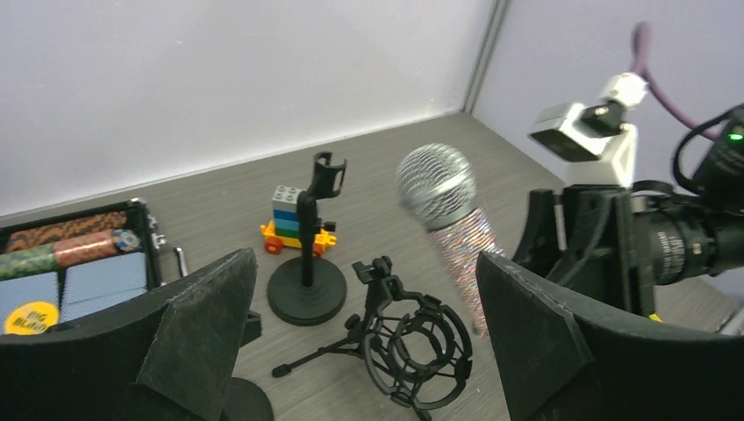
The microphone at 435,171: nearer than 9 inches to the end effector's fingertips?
yes
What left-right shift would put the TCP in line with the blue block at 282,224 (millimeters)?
left 129 millimeters
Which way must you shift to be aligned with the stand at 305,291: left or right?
left
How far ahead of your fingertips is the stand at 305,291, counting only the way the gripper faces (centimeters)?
approximately 17.4 centimeters
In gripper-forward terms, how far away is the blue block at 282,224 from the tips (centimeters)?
approximately 26.9 centimeters
